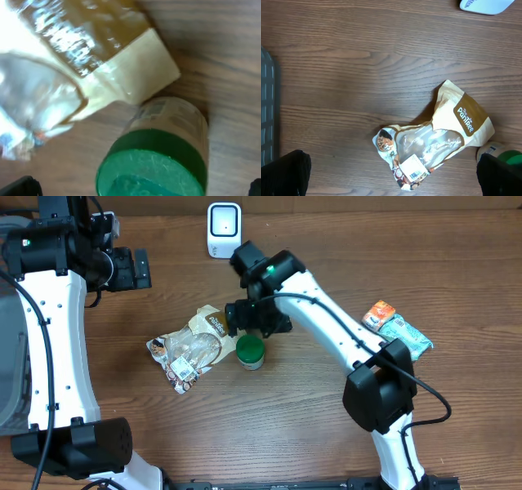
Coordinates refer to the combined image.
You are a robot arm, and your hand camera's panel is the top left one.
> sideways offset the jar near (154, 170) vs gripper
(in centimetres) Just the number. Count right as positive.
0.3
